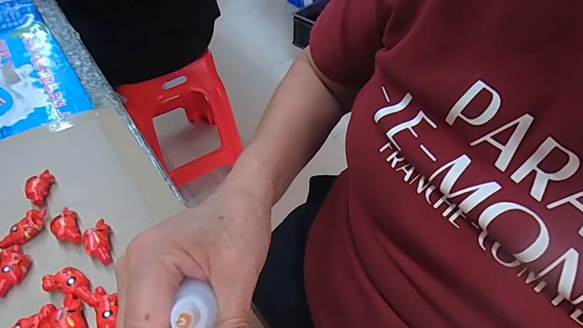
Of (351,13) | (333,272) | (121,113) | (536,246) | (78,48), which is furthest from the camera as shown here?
(78,48)

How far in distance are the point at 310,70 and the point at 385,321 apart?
24.4 centimetres

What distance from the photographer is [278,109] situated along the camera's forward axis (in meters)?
0.325

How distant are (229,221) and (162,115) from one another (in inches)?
49.75

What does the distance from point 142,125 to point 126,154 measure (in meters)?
0.710

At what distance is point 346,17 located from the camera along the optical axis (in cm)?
29.6

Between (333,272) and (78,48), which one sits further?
(78,48)

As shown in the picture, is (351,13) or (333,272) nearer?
(351,13)

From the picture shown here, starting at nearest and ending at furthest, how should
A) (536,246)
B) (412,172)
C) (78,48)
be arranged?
(536,246) → (412,172) → (78,48)

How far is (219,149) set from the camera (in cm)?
116.3

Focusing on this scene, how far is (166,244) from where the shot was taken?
0.557 feet

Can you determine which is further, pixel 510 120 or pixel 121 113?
pixel 121 113

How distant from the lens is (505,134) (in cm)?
18.2

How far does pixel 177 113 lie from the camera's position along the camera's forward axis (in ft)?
4.527

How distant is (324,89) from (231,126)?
0.883 m

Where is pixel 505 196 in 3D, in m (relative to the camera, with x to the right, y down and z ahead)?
(0.112, 0.017, 0.183)

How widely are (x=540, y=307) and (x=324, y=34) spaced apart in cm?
26.4

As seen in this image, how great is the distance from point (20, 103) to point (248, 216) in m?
0.365

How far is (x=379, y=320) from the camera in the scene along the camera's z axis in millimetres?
266

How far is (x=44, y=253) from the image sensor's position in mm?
274

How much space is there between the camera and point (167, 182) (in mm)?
341

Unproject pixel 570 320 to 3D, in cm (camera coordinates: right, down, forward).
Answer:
(13.2, 7.4, 16.6)

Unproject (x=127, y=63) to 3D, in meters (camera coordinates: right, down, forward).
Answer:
(-0.405, -0.248, 0.863)
